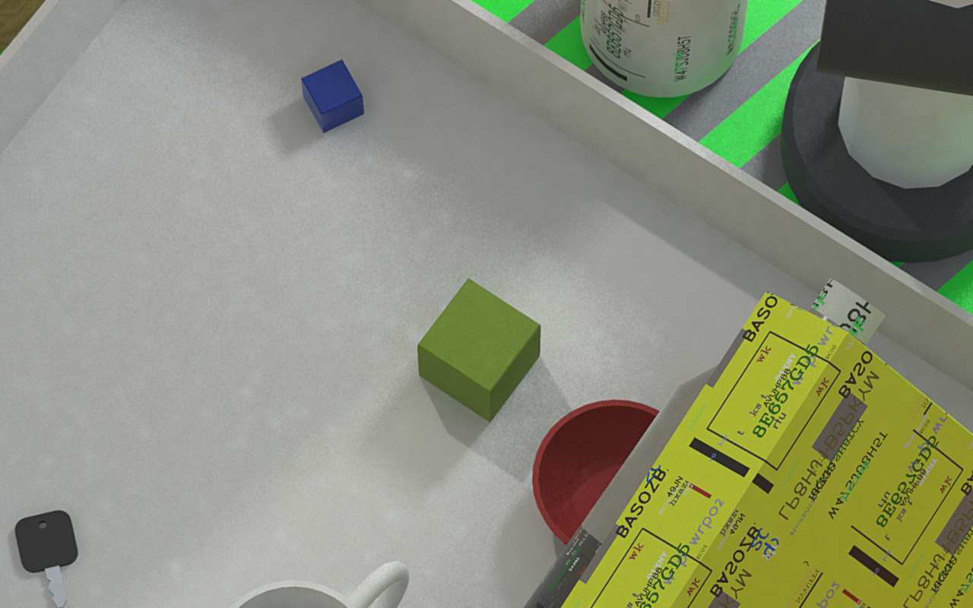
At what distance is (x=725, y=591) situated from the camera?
1599 millimetres

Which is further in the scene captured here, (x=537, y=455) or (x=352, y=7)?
(x=352, y=7)

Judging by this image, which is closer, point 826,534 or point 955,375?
point 826,534

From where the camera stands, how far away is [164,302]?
1874mm

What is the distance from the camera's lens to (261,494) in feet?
6.025

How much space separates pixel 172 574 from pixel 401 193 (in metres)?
0.225

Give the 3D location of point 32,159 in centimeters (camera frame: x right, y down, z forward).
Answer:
(-22.7, -7.2, 190.2)

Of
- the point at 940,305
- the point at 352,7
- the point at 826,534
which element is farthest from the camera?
the point at 352,7

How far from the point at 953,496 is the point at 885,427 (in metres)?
0.062

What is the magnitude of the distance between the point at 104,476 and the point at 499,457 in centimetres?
19.1

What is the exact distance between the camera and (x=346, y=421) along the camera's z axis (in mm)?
1850

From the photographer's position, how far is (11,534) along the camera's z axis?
1.829 metres

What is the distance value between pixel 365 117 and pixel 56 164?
0.511ft

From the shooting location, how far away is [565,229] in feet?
6.191

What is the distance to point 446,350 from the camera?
1.818 m

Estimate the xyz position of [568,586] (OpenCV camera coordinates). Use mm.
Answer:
(37, 126, 1697)

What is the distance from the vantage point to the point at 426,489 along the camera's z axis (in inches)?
72.32
